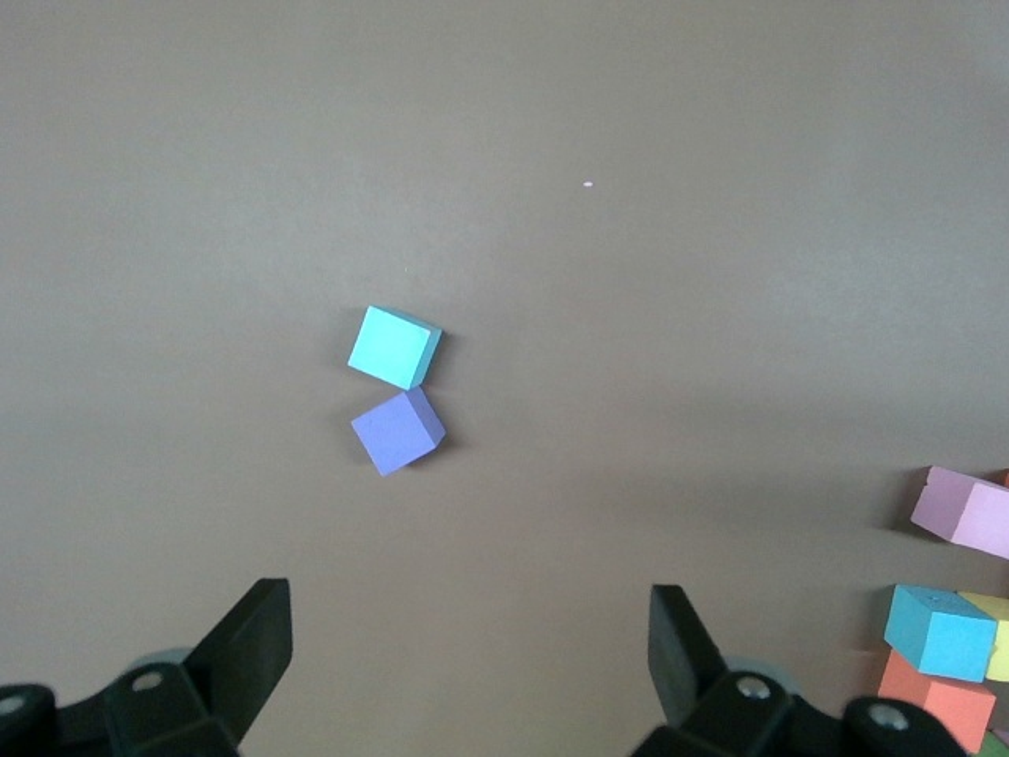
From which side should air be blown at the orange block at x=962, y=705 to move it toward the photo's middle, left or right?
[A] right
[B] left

[A] right

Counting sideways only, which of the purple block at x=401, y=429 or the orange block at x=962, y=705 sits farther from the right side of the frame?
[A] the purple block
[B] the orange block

[A] the purple block

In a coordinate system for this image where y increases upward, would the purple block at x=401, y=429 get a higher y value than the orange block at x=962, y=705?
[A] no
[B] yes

[B] yes

